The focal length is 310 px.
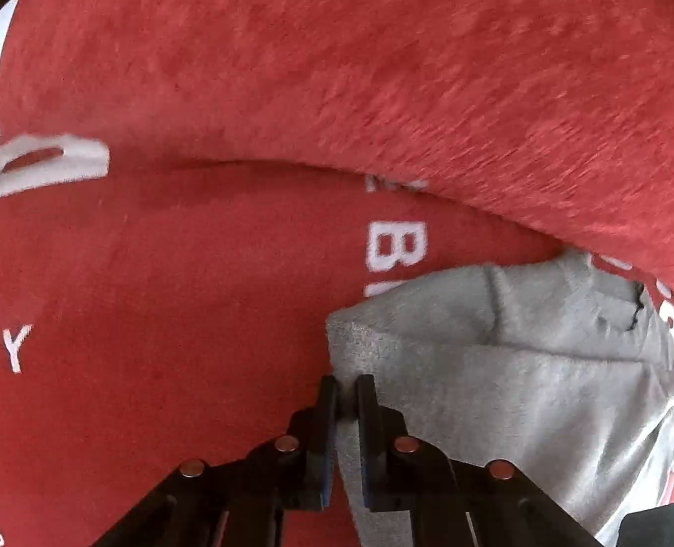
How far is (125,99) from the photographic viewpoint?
81 mm

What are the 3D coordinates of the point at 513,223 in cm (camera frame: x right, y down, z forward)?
(12.2, -3.7, 18.5)

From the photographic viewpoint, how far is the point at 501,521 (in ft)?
0.145

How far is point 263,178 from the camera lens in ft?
0.510

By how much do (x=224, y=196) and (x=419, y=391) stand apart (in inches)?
5.40

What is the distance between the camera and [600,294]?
0.556ft

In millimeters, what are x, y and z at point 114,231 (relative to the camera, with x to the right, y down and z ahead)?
(-118, -25, 129)

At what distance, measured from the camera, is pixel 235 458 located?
0.374ft

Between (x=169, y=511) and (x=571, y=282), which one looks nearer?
(x=169, y=511)

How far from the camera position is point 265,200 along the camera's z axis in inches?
6.01

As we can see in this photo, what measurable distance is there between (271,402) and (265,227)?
0.277 feet

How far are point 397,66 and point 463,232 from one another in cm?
12.5

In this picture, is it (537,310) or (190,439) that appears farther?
(537,310)

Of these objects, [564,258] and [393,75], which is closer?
[393,75]

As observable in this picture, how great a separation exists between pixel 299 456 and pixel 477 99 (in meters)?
0.121

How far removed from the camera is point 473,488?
59mm

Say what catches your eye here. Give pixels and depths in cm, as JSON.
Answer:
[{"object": "grey knit garment", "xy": [519, 403], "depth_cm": 13.3}, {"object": "red printed blanket", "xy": [197, 290], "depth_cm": 13.2}]

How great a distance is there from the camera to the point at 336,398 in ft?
0.352
